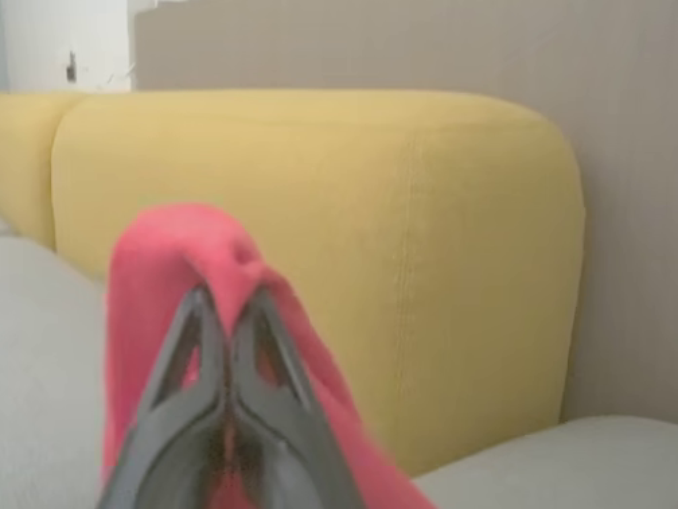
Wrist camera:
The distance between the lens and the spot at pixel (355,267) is 66.9cm.
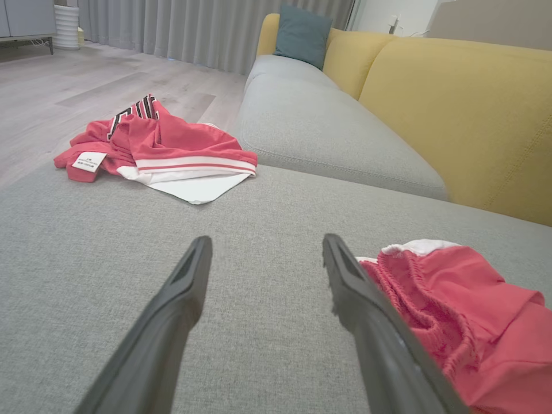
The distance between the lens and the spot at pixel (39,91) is 152.5cm.
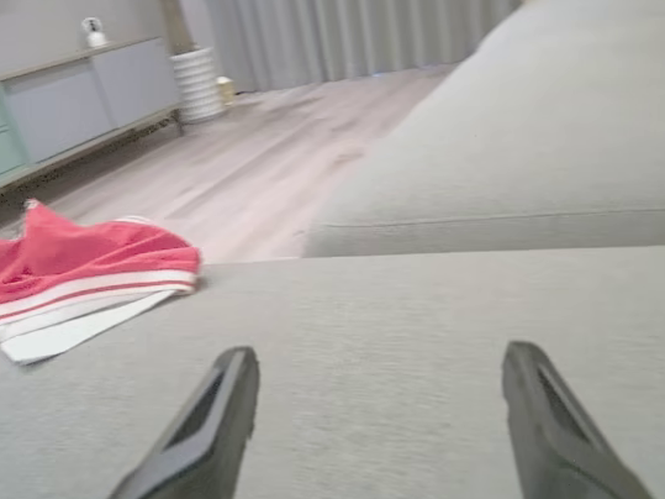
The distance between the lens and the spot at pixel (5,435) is 34.1cm.
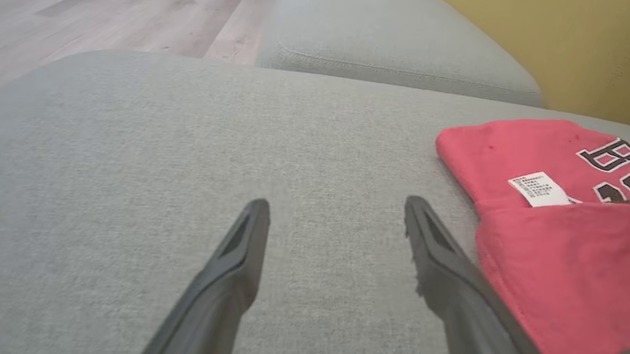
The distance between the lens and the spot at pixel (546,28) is 70.3cm.
